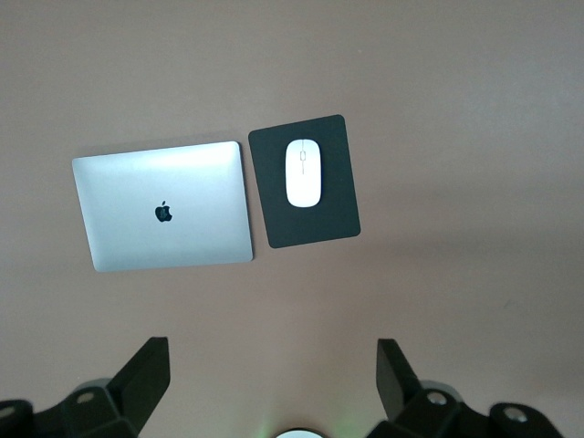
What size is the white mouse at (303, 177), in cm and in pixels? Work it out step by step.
Real span ≈ 11.3 cm
Edges: (303, 139), (303, 207)
Span in the image = 207 − 139 = 68 px
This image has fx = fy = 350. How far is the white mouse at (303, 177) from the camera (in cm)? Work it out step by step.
Depth = focal length × real span / span in the image = 350 × 11.3 / 68 = 58.2 cm
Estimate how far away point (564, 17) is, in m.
0.534
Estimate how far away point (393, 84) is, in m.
0.566
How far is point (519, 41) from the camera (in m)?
0.543
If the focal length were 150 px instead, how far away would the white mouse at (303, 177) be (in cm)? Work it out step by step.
Depth = focal length × real span / span in the image = 150 × 11.3 / 68 = 24.9 cm
